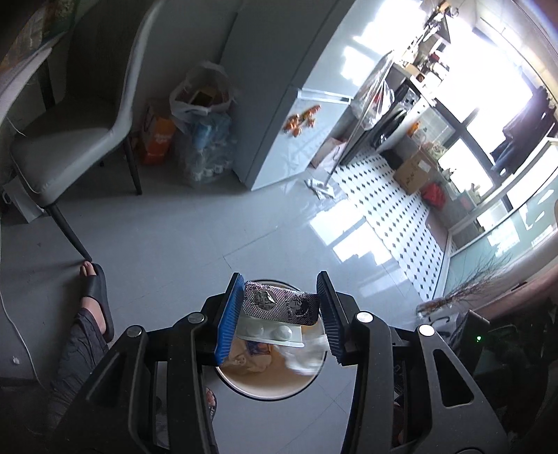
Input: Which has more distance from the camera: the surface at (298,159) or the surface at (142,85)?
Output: surface at (298,159)
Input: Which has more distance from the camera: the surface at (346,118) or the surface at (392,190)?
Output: surface at (392,190)
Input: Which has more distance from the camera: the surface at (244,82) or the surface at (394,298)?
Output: surface at (394,298)
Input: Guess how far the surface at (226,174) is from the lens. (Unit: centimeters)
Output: 107.8
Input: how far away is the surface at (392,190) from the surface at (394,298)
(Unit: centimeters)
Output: 113.0
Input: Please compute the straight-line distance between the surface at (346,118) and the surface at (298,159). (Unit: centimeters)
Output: 47.3
